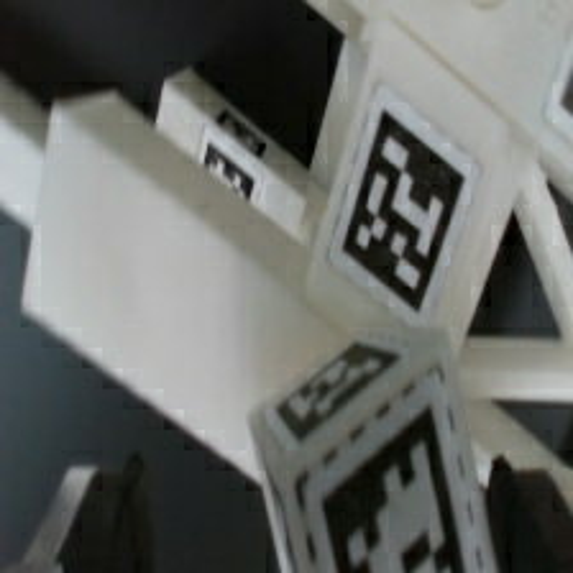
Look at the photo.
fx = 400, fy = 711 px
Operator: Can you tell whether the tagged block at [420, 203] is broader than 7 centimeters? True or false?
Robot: false
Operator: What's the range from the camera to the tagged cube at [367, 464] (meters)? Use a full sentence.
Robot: The distance between the lens and the tagged cube at [367, 464] is 0.058 meters.
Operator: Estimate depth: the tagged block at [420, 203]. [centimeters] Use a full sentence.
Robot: Along the camera's viewing axis, the tagged block at [420, 203] is 8.4 centimeters out.
